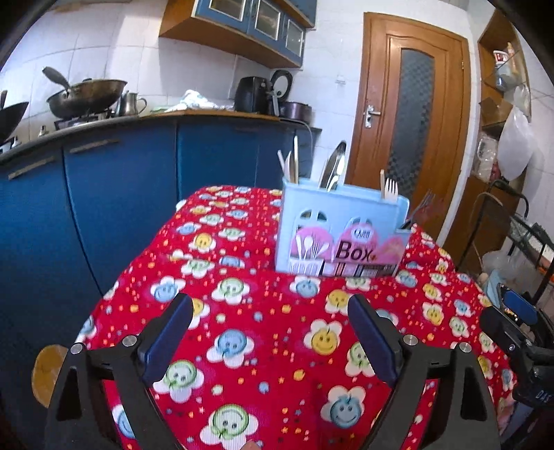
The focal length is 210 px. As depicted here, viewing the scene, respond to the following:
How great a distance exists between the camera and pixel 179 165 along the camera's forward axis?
0.657 meters

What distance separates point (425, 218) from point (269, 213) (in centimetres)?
28.0

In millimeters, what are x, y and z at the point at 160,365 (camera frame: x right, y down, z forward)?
(-45, 51, 66)

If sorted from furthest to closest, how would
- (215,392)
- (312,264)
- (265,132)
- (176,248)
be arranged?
(265,132), (176,248), (312,264), (215,392)

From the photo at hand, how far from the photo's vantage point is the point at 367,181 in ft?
4.780

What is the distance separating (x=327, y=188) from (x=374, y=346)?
0.749 ft

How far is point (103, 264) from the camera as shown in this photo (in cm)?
51.1

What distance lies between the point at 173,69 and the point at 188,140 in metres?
0.693

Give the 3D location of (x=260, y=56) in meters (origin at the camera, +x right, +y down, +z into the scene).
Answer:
(-0.087, -1.296, 1.124)

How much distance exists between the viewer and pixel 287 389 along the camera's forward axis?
0.137m

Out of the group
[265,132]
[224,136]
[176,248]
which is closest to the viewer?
[176,248]

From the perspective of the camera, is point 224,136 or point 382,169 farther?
point 382,169

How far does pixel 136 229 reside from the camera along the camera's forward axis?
0.596 metres

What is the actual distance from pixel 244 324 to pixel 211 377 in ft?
0.206

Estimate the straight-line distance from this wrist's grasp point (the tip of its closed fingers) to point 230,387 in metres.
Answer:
0.088

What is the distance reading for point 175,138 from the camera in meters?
0.595

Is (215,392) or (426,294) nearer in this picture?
(215,392)

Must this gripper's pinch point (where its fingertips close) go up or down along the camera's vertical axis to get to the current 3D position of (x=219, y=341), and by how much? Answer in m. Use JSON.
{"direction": "down", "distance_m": 0.058}

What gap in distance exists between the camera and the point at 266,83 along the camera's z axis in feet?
3.539

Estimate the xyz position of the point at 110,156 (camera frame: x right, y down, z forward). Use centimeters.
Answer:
(-44.1, -22.1, 43.1)

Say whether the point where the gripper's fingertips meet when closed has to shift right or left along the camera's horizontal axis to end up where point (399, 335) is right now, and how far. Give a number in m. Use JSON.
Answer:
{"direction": "right", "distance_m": 0.053}

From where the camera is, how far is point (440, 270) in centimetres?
33.3

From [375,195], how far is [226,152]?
695 mm

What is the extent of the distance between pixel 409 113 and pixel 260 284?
1590 mm

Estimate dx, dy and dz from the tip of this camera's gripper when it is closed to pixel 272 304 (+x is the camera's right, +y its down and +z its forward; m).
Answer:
(0.001, 0.036, 0.087)

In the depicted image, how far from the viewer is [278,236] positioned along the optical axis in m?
0.272
